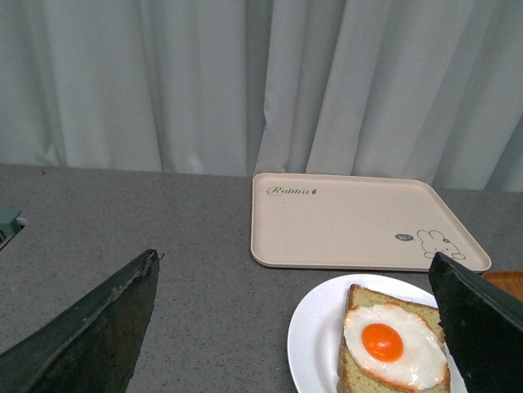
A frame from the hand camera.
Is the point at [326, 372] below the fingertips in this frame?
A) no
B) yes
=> B)
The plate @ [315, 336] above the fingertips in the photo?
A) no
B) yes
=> A)
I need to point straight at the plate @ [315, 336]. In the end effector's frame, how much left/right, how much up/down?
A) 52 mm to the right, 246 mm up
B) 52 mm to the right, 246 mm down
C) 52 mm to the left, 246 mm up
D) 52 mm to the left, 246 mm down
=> B)
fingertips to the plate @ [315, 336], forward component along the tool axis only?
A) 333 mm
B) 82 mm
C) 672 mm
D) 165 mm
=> D)
